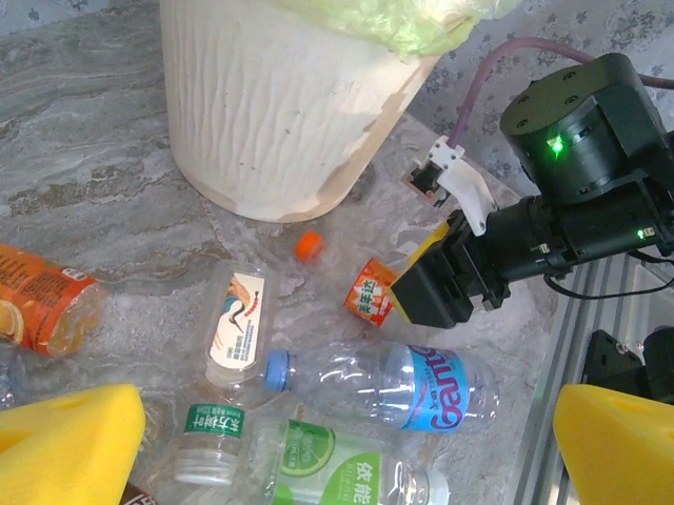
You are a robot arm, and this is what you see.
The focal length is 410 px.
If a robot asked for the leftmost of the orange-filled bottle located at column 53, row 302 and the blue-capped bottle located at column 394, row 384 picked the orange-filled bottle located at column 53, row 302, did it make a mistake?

no

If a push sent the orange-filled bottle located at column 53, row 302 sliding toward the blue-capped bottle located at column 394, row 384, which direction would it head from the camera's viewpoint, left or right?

right

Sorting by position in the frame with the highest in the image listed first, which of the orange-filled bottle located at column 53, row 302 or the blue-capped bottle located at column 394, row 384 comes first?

the orange-filled bottle

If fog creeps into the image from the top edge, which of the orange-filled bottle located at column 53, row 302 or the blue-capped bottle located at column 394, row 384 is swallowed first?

the orange-filled bottle

